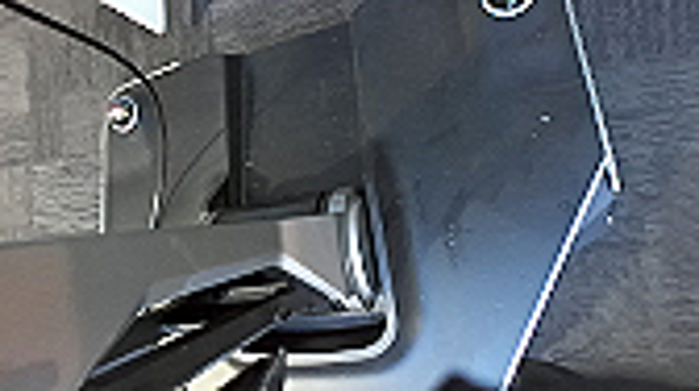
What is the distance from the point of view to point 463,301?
0.36 m

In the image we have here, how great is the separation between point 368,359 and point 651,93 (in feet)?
2.02

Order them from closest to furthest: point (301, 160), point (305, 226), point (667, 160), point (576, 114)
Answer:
point (305, 226) < point (576, 114) < point (301, 160) < point (667, 160)

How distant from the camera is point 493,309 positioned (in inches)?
13.93

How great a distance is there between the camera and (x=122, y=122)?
0.54 meters

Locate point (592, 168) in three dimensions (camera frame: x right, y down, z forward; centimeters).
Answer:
(24.3, -2.9, 34.7)

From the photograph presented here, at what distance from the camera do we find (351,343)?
1.244ft

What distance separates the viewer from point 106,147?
1.832 feet

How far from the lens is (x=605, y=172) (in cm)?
34.5

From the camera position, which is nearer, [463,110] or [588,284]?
[463,110]

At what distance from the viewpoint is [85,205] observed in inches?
37.09

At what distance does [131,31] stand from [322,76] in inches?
27.05

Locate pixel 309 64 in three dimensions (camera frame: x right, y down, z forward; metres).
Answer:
(-0.042, -0.189, 0.511)

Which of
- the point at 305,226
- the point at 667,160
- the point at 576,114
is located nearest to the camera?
the point at 305,226

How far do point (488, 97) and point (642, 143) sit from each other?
390 mm

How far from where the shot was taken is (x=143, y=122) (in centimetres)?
53.8

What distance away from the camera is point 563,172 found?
13.93 inches

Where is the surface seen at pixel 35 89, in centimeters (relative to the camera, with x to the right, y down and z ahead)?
(-84.6, -30.5, 100.3)

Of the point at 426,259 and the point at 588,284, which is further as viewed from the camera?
the point at 588,284

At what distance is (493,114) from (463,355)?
0.811ft

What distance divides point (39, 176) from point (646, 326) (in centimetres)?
140.1

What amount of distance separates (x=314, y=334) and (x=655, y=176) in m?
0.59

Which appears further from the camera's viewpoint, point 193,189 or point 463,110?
point 193,189
